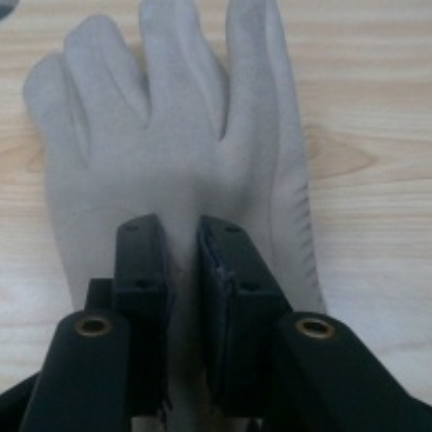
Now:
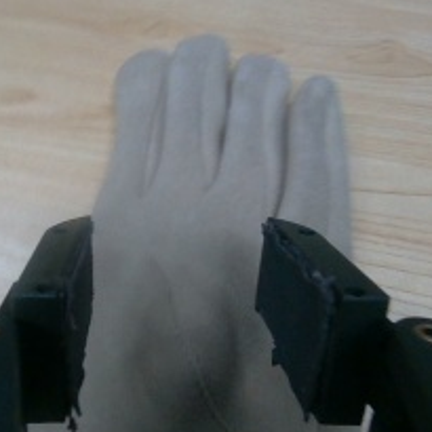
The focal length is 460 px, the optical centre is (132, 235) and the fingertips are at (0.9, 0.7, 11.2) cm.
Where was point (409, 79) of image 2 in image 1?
[342, 177]
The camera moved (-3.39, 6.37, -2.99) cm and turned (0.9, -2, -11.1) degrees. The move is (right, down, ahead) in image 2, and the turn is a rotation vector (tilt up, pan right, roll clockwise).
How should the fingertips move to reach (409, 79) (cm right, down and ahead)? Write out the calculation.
In image 1: (342, 177)
Lens distortion: small
Without the rotation = (342, 177) rotated by (-0.9, 2, 11.1) degrees = (368, 227)
Shift in y = 227 - 79 = 148 px
Pixels from centre = 227 - 235 = -8 px
Depth = (focal length * move down - pixels from centre * move ahead) / shift = (460 * 6.37 - (-8) * (-2.99)) / 148 = (2930.2 - 23.92) / 148 = 2906.28 / 148 = 19.6 cm
Right of the camera ≈ 11.9 cm
Down from the camera ≈ -6.8 cm
From the fingertips = (right, down, depth) - fingertips = (11.9, -6.8, 19.6) - (0.9, 0.7, 11.2) = (11.0, -7.5, 8.4) cm
Would closing now pinch that exact spot? no
